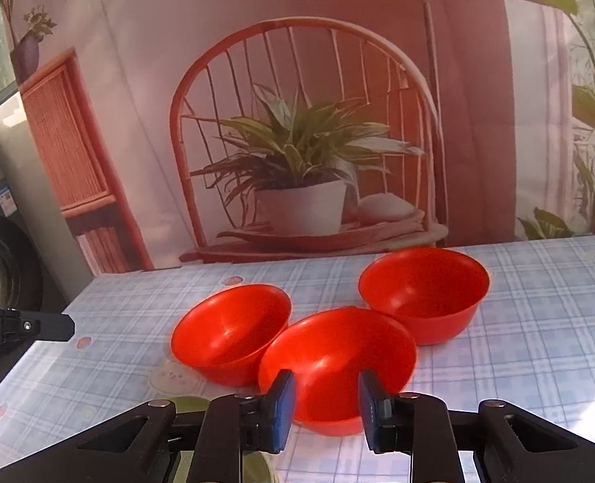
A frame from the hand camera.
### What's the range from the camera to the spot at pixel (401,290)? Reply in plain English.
About 14.8 inches from the camera.

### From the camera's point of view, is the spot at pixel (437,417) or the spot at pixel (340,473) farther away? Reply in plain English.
It would be the spot at pixel (340,473).

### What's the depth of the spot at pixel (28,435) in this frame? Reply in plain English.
It's 12.7 inches away.

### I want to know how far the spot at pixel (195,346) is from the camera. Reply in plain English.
The camera is 14.2 inches from the spot at pixel (195,346).

